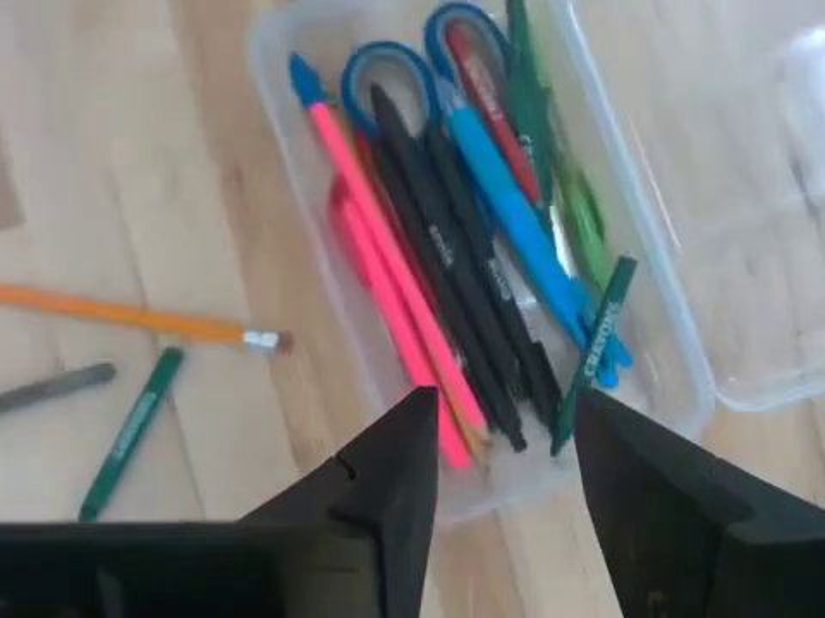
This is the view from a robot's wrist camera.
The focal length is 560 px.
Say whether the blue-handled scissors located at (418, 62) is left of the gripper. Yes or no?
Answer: Yes.
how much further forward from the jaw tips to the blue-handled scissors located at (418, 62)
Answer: 0.175m from the fingertips.
